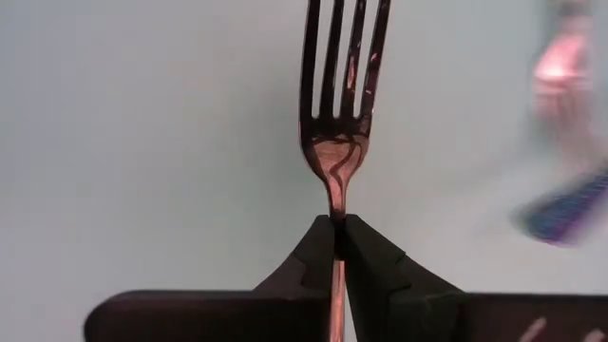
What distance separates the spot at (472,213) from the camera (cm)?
14.7
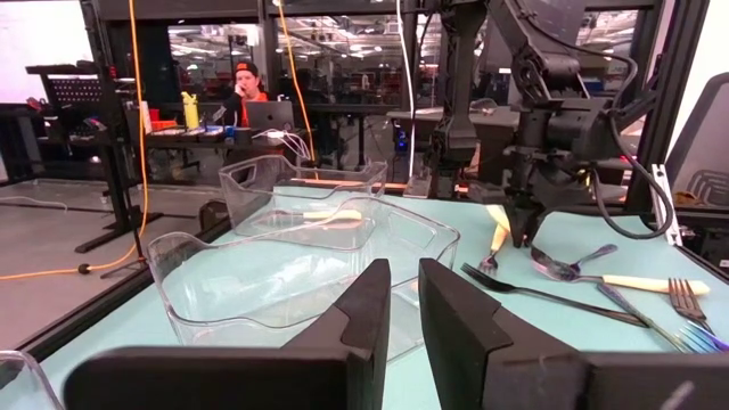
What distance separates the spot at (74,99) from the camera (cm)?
213.4
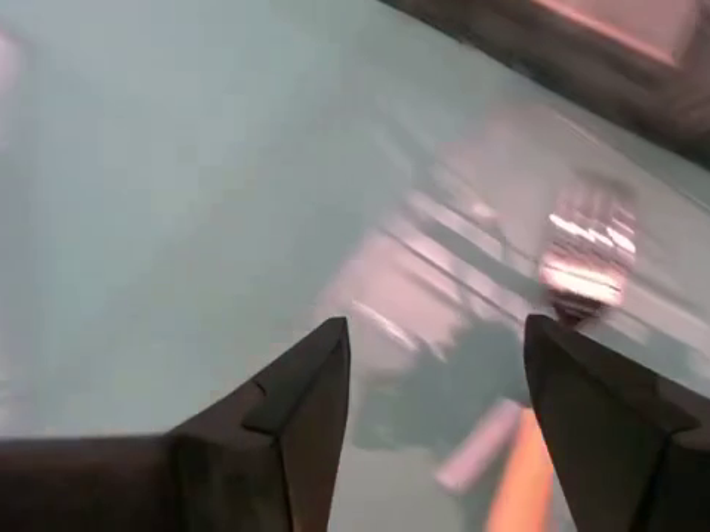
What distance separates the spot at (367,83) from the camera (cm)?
22.1
